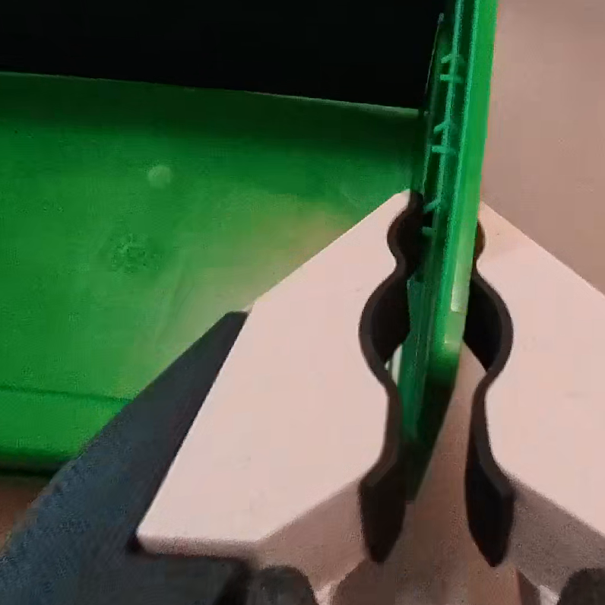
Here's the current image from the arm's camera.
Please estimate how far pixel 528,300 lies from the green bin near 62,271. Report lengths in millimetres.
Approx. 177 millimetres
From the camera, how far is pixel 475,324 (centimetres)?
Approx. 10.3 centimetres
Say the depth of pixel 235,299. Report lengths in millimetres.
Approx. 217 millimetres
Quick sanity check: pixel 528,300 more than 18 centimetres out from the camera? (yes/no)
No
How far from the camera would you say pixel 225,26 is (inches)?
Approx. 8.5 inches
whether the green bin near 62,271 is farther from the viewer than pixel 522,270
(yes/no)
Yes
